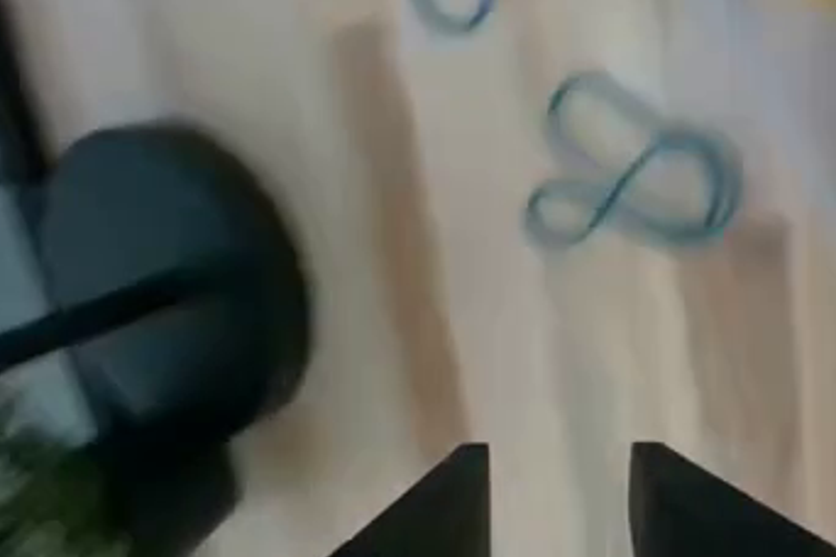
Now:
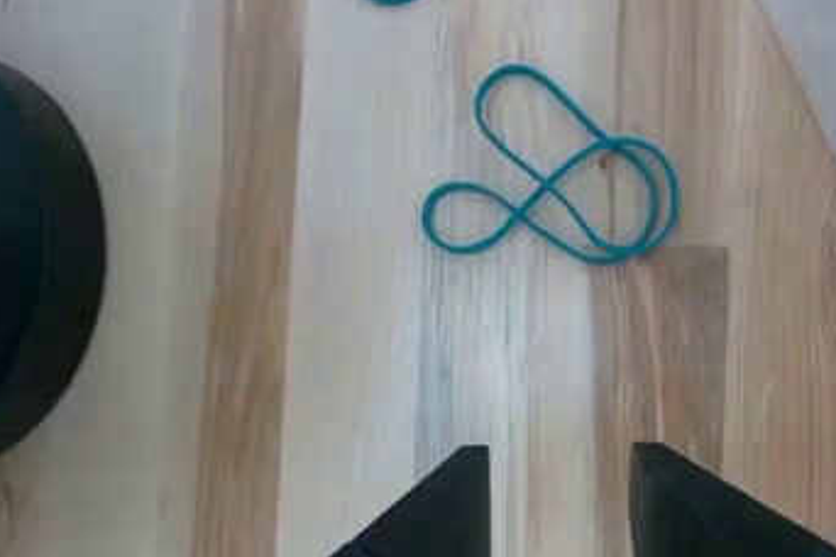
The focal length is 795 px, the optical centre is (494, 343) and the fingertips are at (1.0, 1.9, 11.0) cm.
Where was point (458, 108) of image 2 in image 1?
[537, 115]
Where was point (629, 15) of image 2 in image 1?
[668, 10]
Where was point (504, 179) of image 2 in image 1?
[586, 179]
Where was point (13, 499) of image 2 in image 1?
[302, 438]
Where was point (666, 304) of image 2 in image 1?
[737, 276]
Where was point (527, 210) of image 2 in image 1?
[610, 204]
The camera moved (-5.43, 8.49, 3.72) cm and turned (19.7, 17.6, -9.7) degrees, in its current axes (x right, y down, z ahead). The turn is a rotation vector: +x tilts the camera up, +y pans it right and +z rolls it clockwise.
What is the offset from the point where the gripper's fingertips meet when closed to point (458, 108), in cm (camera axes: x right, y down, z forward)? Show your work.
In image 1: (537, 115)
Lens distortion: small
Without the rotation = (537, 115) rotated by (-19.7, -17.6, 9.7) degrees = (305, 382)
Parallax in y = 382 − 108 = 274 px
Pixels from centre = 382 − 343 = 39 px
Depth = (focal length × move down − pixels from centre × move ahead) ÷ parallax = (795 × 8.49 − 39 × 3.72) ÷ 274 = (6749.55 − 145.08) ÷ 274 = 6604.47 ÷ 274 = 24.1 cm
Right of the camera = (x − centre x) × depth ÷ focal length = (458 − 494) × 24.1 ÷ 795 = -1.1 cm
Down from the camera = (y − centre y) × depth ÷ focal length = (108 − 343) × 24.1 ÷ 795 = -7.1 cm
Offset = (right, down, depth) − fingertips = (-1.1, -7.1, 24.1) − (1.0, 1.9, 11.0) = (-2.1, -9.0, 13.1) cm
Between the fingers? no
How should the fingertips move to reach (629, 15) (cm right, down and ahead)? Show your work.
In image 1: (668, 10)
Lens distortion: small
Without the rotation = (668, 10) rotated by (-19.7, -17.6, 9.7) degrees = (443, 316)
Parallax in y = 316 − 15 = 301 px
Pixels from centre = 316 − 343 = -27 px
Depth = (focal length × move down − pixels from centre × move ahead) ÷ parallax = (795 × 8.49 − (-27) × 3.72) ÷ 301 = (6749.55 − (-100.44)) ÷ 301 = 6849.99 ÷ 301 = 22.8 cm
Right of the camera = (x − centre x) × depth ÷ focal length = (629 − 494) × 22.8 ÷ 795 = 3.9 cm
Down from the camera = (y − centre y) × depth ÷ focal length = (15 − 343) × 22.8 ÷ 795 = -9.4 cm
Offset = (right, down, depth) − fingertips = (3.9, -9.4, 22.8) − (1.0, 1.9, 11.0) = (2.9, -11.3, 11.8) cm
Between the fingers? no
